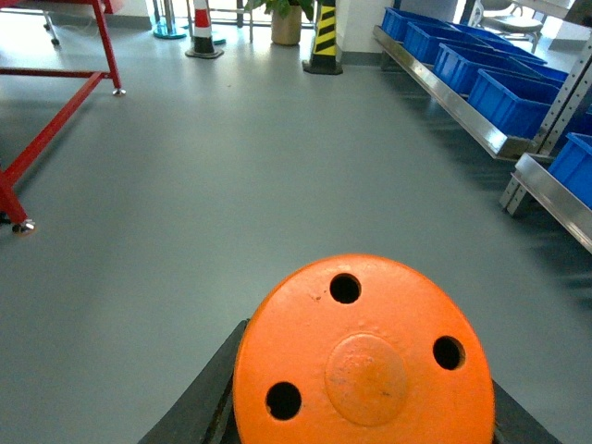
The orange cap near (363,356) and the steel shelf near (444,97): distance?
225.9 centimetres
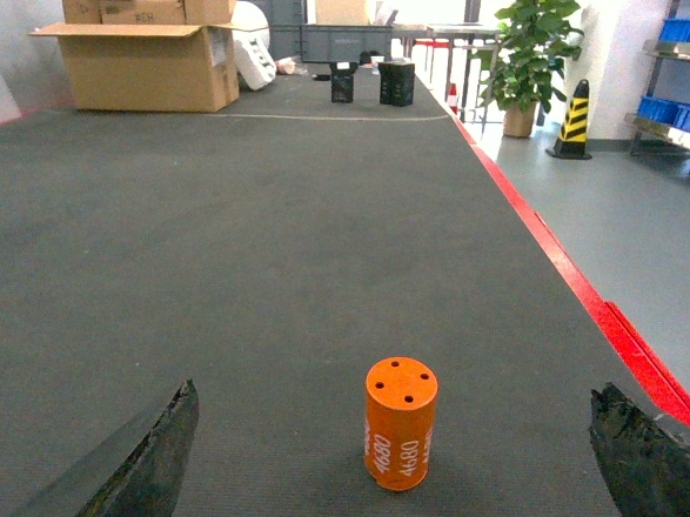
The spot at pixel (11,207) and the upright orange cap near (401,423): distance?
76.7 centimetres
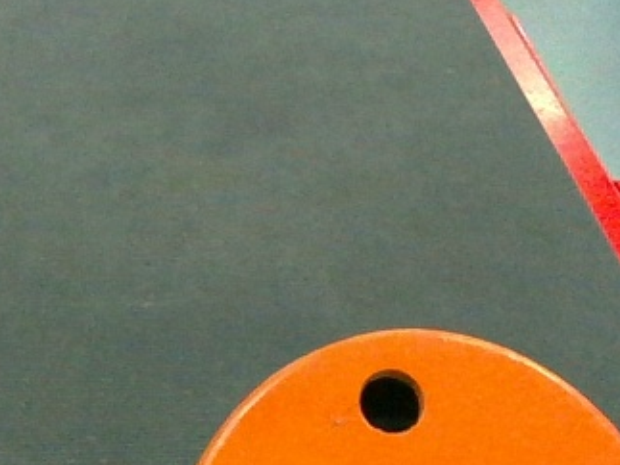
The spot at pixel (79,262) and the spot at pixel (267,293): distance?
10.2 centimetres
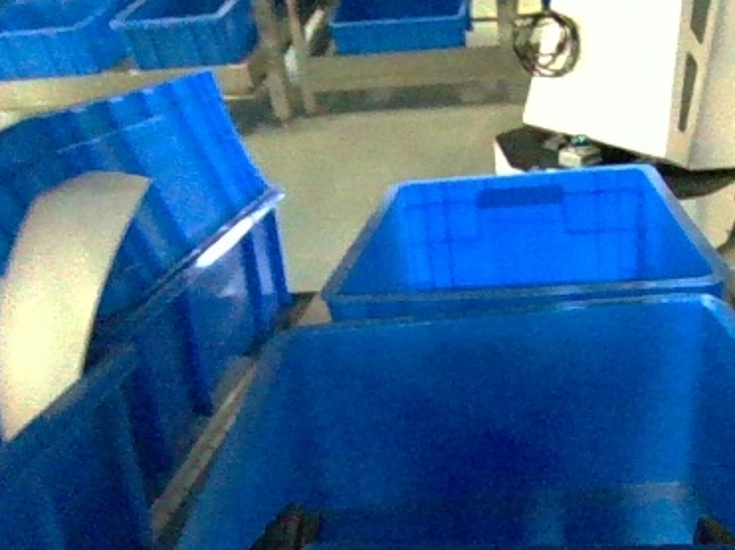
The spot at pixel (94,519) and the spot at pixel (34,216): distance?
22.5 centimetres
